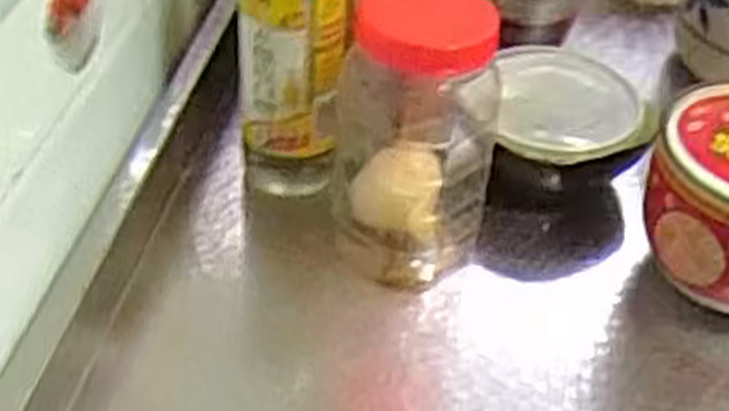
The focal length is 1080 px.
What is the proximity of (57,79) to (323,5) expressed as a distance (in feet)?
0.468

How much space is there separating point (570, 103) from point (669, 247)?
0.149m

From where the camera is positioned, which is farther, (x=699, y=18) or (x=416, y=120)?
(x=699, y=18)

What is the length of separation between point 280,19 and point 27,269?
0.612 ft

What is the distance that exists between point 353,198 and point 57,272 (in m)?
0.162

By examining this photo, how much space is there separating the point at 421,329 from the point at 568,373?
3.28 inches

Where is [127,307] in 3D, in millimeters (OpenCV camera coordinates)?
(-153, 66, 709)

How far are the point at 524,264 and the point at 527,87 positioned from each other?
120 millimetres

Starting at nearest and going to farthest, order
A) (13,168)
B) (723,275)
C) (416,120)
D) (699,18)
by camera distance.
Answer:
(13,168) → (723,275) → (416,120) → (699,18)

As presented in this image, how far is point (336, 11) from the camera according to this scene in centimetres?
58.5

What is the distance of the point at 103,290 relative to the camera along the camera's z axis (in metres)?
0.703

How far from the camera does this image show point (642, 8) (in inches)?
34.88

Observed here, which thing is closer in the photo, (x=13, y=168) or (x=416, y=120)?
(x=13, y=168)

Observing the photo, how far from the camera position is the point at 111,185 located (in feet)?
1.983

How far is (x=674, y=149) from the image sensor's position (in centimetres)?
55.8

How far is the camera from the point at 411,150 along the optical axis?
58.5cm

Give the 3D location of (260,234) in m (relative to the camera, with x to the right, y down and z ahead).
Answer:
(-0.062, 0.018, 0.653)

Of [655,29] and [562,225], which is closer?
[562,225]

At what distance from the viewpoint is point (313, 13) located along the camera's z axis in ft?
1.901

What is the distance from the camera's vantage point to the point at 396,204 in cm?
60.9

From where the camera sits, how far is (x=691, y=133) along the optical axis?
569 mm

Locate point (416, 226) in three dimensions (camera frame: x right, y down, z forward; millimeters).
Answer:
(30, 12, 614)

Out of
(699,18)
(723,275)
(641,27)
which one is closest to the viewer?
(723,275)
